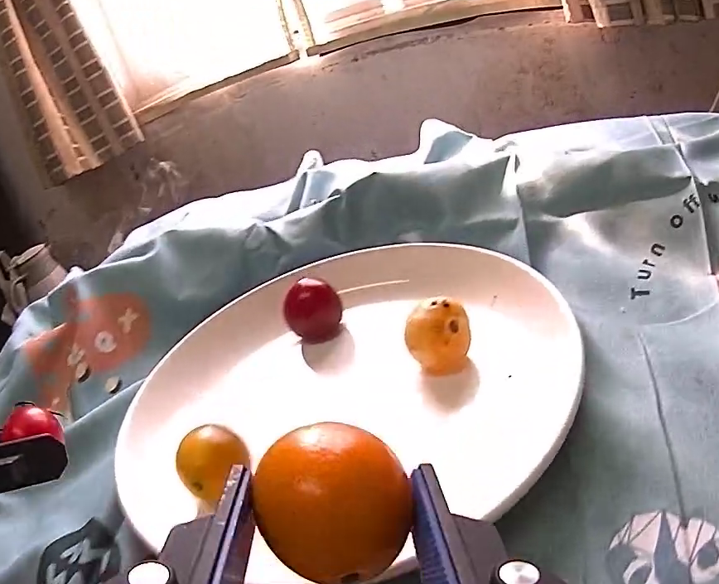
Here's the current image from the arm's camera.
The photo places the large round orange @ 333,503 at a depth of 9.8cm.
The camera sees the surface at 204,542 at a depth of 8.5cm.
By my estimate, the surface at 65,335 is 40.4cm from the camera.
